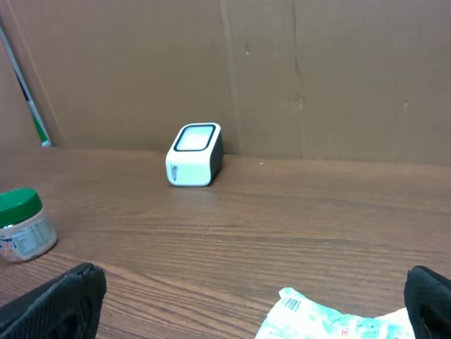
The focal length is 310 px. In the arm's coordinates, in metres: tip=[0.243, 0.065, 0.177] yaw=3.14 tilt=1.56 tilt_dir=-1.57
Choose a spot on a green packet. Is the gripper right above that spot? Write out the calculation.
Green packet: pixel (299, 319)
Going straight down, the gripper lands: below the picture
Error right in the picture ≈ 0.019 m
Error up in the picture ≈ 0.115 m
Picture right, in the arm's axes = (cos(yaw), sin(yaw)) = (cos(3.14), sin(3.14)) = (-1.000, 0.002)
Picture up, in the arm's axes = (-sin(yaw), cos(yaw)) = (-0.002, -1.000)
Move = error right * picture right + error up * picture up = 0.019 * (-1.000, 0.002) + 0.115 * (-0.002, -1.000) = (-0.019, -0.115) m
Target = tip + move = (0.243, 0.065) + (-0.019, -0.115) = (0.224, -0.050) m
Distance to move = sqrt((-0.019)^2 + (-0.115)^2) = 0.117 m
Lined up (within 0.02 m)? 0.117 >= 0.02, so no
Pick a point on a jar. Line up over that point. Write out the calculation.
Jar: pixel (13, 216)
Going straight down, the gripper lands: below the picture
Error right in the picture ≈ -0.334 m
Error up in the picture ≈ 0.257 m
Picture right, in the arm's axes = (cos(yaw), sin(yaw)) = (cos(3.14), sin(3.14)) = (-1.000, 0.002)
Picture up, in the arm's axes = (-sin(yaw), cos(yaw)) = (-0.002, -1.000)
Move = error right * picture right + error up * picture up = -0.334 * (-1.000, 0.002) + 0.257 * (-0.002, -1.000) = (0.333, -0.258) m
Target = tip + move = (0.243, 0.065) + (0.333, -0.258) = (0.576, -0.193) m
Distance to move = sqrt(0.333^2 + (-0.258)^2) = 0.421 m
Lined up to begin with (within 0.02 m)? 0.421 >= 0.02, so no
